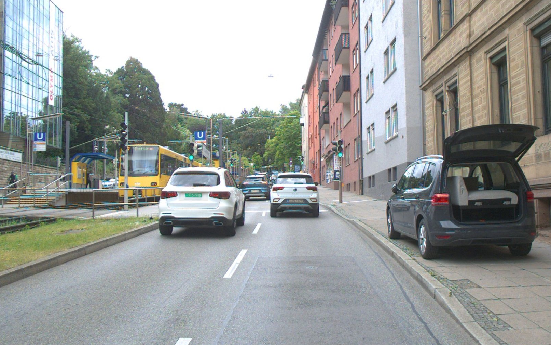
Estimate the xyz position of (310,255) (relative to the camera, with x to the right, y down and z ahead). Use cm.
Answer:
(68, 155, 1080)

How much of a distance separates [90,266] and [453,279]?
19.1 feet

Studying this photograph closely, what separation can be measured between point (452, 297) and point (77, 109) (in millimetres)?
64753

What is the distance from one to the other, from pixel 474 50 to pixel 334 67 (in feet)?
104

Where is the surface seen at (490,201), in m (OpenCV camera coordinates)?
(3.37, 0.43, 8.51)

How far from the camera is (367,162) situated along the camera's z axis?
31095 millimetres

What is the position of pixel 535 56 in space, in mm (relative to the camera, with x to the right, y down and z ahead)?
(5454, -2312, 11311)

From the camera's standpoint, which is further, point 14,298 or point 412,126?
point 412,126

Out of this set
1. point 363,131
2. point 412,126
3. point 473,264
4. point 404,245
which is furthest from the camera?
point 363,131

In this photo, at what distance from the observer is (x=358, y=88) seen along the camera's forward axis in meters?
33.8

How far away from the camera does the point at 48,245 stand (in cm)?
1059

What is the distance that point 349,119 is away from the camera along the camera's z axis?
40.4m

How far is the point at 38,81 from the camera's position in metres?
55.3

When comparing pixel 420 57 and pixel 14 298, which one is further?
pixel 420 57

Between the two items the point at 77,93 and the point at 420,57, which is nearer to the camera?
the point at 420,57

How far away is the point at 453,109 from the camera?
1647cm

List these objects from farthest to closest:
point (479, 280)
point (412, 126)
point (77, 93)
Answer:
point (77, 93) → point (412, 126) → point (479, 280)

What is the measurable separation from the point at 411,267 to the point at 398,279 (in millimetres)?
655

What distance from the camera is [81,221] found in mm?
18103

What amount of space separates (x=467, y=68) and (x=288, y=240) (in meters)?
6.83

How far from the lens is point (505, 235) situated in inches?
323

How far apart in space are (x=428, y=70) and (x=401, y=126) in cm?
444

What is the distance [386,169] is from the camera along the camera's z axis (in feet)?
84.9
